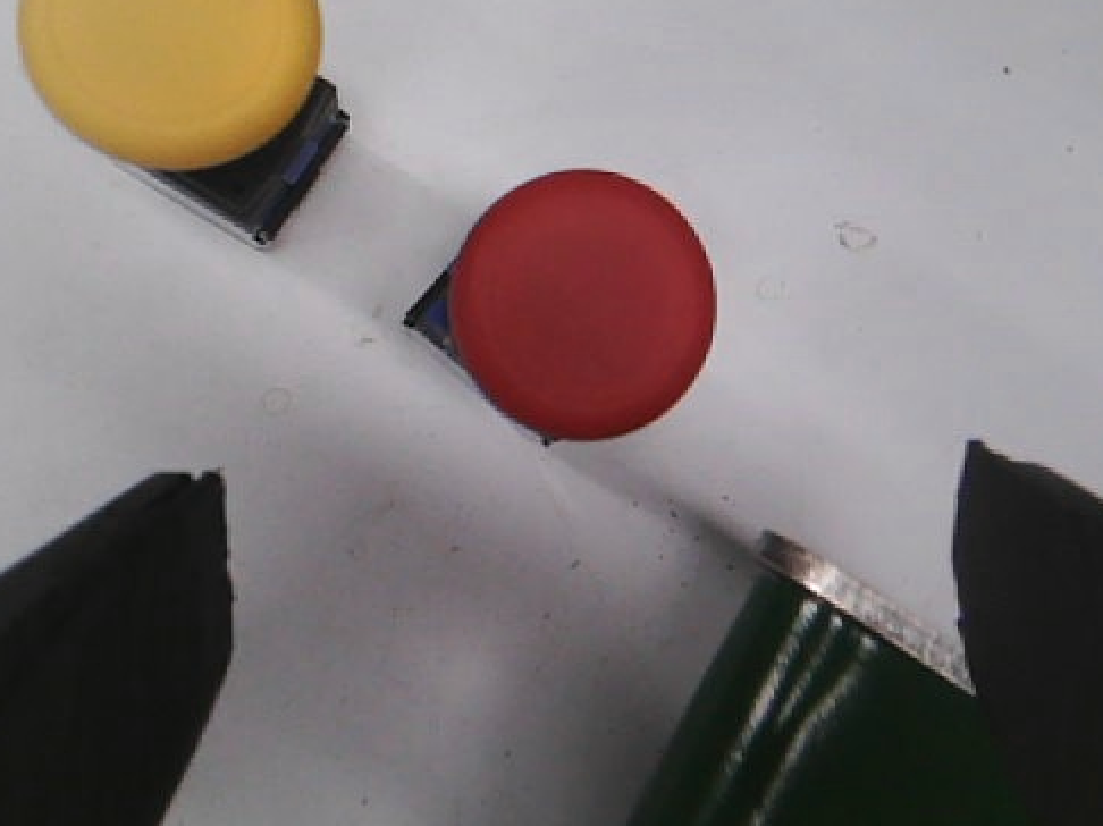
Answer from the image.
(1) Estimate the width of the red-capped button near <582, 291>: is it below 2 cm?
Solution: No
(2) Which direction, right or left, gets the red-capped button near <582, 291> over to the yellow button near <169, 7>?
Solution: Left
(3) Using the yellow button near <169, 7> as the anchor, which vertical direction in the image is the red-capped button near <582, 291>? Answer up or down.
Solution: Down
